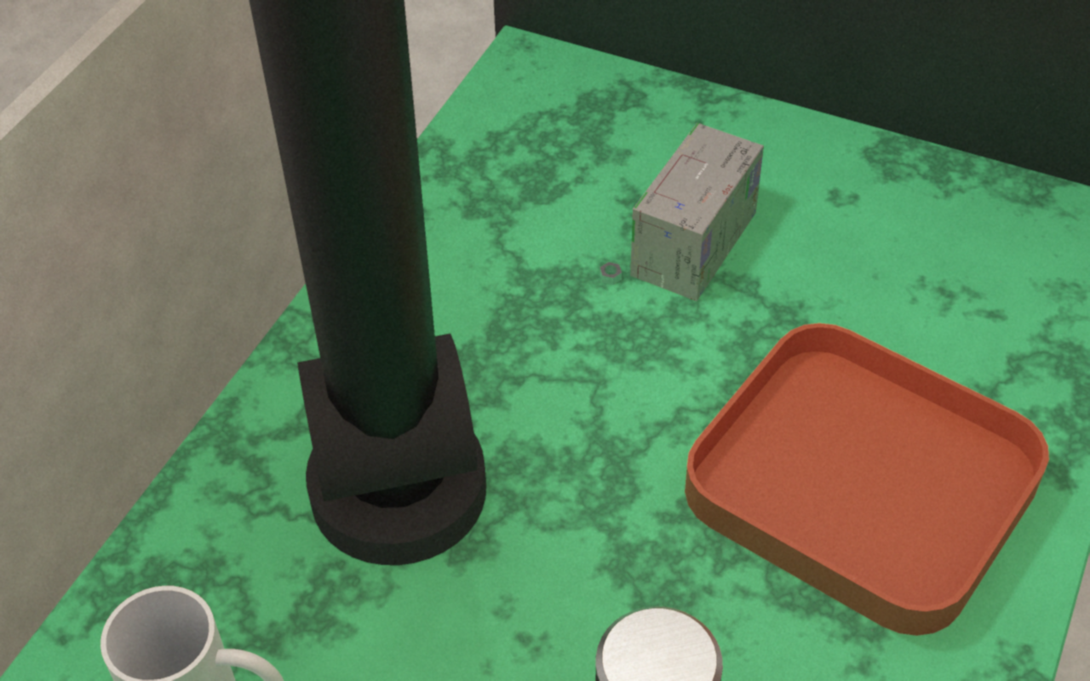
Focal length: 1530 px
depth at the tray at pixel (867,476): 1101 millimeters
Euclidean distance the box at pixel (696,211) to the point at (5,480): 638 millimeters
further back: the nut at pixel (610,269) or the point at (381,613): the nut at pixel (610,269)
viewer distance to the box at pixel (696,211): 1178 millimeters
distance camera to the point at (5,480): 1317 millimeters
